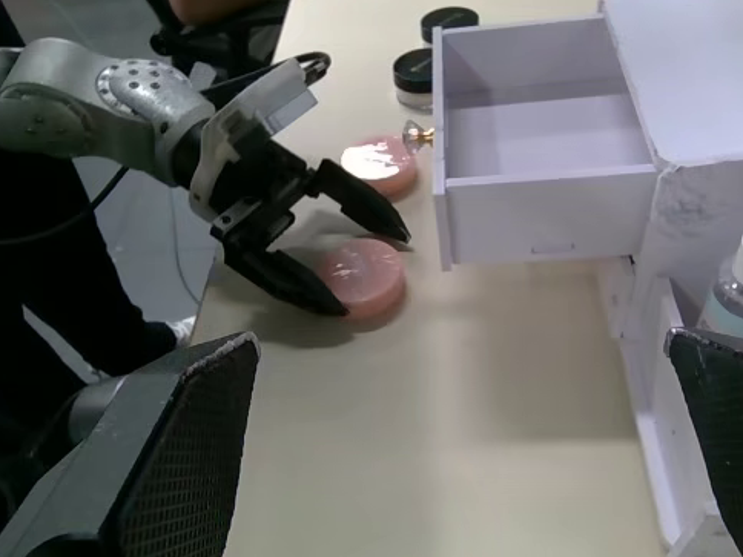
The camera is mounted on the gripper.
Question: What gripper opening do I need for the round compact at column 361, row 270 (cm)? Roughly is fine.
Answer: 4 centimetres wide.

